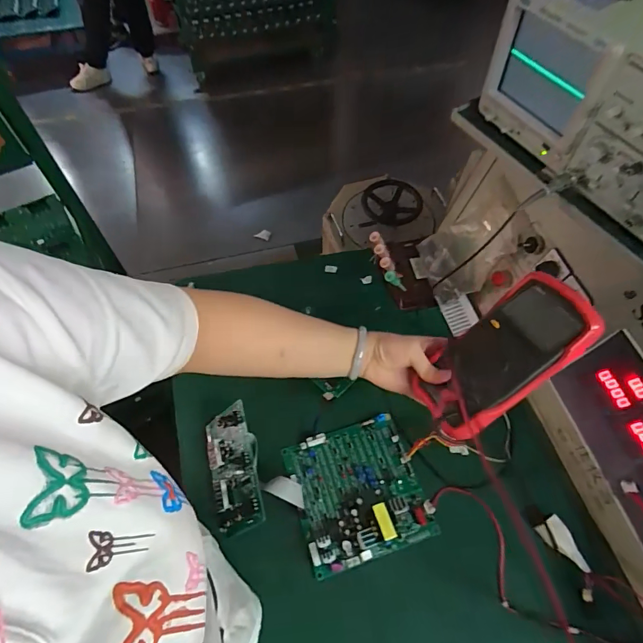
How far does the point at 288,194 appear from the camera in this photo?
205.1cm

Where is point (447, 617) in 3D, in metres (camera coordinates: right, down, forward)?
(0.158, 0.373, 0.513)

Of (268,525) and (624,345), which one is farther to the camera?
(268,525)

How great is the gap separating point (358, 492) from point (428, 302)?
0.35 meters

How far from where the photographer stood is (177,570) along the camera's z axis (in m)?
0.25

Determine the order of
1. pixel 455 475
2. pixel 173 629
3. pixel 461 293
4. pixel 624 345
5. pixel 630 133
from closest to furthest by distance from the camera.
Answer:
pixel 173 629, pixel 630 133, pixel 624 345, pixel 455 475, pixel 461 293

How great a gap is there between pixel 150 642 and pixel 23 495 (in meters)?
0.10

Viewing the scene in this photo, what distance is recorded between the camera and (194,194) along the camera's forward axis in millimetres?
2261

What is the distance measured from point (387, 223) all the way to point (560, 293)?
0.70 metres

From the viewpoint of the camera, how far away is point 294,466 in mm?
608

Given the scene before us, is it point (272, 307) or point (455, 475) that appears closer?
point (272, 307)

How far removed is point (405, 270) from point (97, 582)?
2.182 feet

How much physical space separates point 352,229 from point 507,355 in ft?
2.48

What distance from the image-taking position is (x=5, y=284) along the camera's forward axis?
22.0 centimetres

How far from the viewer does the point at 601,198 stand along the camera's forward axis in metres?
0.43

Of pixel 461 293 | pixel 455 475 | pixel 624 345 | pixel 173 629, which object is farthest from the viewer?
pixel 461 293

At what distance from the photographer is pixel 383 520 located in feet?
1.73

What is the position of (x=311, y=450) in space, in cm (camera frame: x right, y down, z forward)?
(-1.5, 19.5, 61.8)

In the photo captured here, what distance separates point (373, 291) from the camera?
77.3 cm

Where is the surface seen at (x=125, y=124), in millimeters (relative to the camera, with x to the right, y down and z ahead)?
(-1181, -1185, 2474)

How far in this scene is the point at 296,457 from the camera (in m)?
0.61

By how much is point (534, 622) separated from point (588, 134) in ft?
1.84

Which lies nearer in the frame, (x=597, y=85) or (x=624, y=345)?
(x=597, y=85)
